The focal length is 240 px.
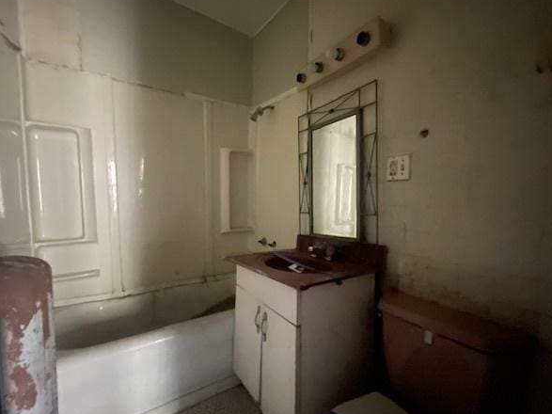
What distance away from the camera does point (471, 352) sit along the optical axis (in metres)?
0.73

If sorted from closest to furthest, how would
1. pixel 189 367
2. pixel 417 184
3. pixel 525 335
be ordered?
pixel 525 335, pixel 417 184, pixel 189 367

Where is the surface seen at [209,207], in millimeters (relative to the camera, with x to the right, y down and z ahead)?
(-578, 7, 2160)

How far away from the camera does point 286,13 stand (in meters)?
1.87

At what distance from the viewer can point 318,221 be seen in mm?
1560

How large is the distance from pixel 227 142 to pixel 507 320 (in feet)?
6.91

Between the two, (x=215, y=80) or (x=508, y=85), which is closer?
(x=508, y=85)

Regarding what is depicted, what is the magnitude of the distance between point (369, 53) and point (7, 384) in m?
1.84

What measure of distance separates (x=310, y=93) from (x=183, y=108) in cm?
105

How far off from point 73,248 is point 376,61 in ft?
7.05

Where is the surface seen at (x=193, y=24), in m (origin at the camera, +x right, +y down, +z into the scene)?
(-0.65, -1.45, 2.01)

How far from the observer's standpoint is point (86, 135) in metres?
1.69

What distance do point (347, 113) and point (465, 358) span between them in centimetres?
120

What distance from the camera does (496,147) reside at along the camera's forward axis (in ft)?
2.76

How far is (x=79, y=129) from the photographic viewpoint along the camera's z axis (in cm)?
166

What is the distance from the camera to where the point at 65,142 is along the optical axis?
5.34 feet

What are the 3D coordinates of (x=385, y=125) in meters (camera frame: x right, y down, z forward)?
(0.54, -0.40, 1.20)

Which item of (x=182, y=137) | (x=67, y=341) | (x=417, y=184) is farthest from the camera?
(x=182, y=137)

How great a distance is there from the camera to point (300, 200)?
1703 millimetres

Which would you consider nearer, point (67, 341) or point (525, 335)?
point (525, 335)

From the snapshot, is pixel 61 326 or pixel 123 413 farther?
pixel 61 326

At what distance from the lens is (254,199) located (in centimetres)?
229

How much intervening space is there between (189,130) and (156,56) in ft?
1.81
